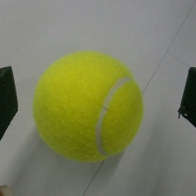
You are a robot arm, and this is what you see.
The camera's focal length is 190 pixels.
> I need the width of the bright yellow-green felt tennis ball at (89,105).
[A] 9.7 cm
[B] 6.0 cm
[B] 6.0 cm
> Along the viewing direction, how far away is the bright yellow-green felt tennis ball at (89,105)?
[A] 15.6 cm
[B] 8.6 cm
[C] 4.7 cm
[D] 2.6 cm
[B] 8.6 cm
